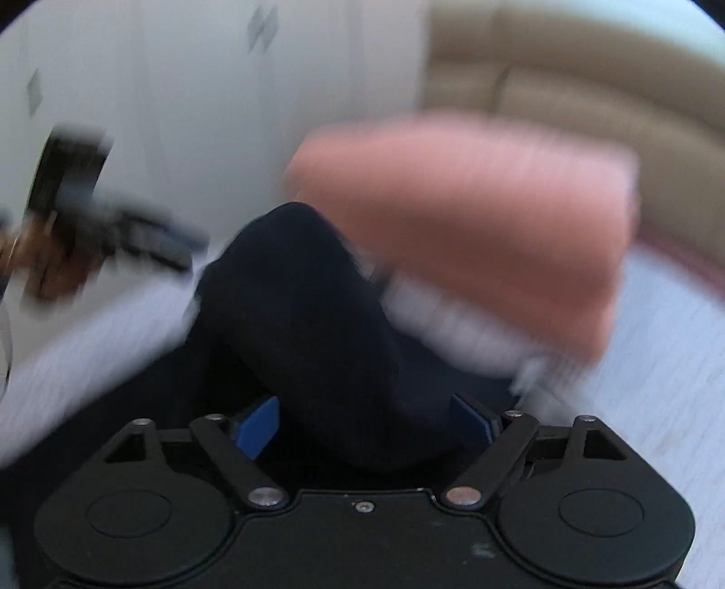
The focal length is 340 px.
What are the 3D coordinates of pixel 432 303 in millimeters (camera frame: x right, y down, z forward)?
(83, -15, 432)

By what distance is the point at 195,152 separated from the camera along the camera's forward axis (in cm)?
107.7

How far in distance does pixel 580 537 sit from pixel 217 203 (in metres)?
1.477

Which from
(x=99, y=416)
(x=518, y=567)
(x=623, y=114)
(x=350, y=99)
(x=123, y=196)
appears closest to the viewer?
(x=518, y=567)

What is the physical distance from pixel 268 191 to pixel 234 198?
16.7 cm

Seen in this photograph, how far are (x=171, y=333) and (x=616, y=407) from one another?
537 millimetres

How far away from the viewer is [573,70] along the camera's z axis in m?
0.600

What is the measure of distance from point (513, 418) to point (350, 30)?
5.770ft

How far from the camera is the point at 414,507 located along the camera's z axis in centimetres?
5.3

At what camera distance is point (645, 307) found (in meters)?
0.410

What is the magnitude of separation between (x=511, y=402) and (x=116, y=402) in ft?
1.334

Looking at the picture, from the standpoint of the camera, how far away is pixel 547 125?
0.724 meters

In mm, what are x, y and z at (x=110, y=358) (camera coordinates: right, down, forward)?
(-344, 59, 352)

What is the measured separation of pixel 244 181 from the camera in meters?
1.291

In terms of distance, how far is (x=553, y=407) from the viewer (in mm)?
289

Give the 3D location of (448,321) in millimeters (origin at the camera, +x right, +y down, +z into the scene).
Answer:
(98, 8, 405)

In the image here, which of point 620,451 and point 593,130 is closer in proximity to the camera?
point 620,451

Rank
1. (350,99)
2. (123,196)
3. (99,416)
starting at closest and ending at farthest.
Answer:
(99,416) < (123,196) < (350,99)

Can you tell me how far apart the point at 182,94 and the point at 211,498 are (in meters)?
1.366

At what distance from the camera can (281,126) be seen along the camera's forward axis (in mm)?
1273

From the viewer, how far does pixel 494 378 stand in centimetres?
31.4

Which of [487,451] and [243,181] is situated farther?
[243,181]
